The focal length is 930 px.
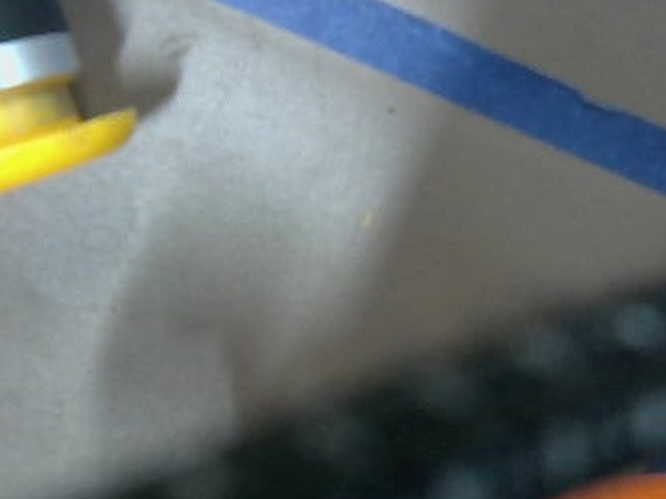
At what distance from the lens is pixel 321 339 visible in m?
0.16

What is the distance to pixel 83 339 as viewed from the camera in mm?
163

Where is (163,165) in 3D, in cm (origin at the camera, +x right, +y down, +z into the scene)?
(-2.7, -1.4, 15.3)

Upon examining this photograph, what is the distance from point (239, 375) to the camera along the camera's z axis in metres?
0.16

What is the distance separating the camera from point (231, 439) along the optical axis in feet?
0.55

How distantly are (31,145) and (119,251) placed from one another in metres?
0.04

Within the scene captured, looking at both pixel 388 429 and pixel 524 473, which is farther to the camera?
pixel 388 429

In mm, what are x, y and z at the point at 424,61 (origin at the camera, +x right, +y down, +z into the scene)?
(14, -30, 147)

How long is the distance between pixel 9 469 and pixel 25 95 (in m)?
0.08

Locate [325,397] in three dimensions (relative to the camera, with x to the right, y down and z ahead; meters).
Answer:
(-0.001, 0.026, 0.166)

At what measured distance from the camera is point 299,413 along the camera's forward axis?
0.547ft

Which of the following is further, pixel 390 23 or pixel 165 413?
pixel 165 413

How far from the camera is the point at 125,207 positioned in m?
0.15

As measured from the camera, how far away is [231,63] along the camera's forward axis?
0.483 ft

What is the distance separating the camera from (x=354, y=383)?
0.17 metres

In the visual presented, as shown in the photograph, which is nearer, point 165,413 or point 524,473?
point 524,473

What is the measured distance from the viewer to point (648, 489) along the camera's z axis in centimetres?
12.3

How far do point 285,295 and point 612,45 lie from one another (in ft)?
0.22

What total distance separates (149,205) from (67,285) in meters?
0.02

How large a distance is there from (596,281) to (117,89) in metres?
0.09

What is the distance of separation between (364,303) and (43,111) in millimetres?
62
